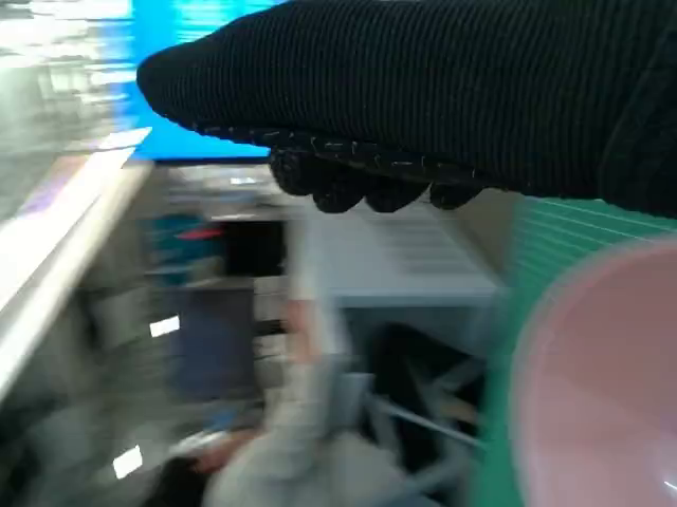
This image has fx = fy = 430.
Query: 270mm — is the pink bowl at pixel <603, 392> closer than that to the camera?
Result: Yep
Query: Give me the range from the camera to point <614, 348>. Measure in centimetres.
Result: 19.7cm
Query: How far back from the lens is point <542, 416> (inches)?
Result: 8.5in
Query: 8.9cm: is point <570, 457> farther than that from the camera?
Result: Yep
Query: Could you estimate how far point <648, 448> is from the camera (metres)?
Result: 0.193m
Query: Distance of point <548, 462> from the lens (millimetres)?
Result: 210mm
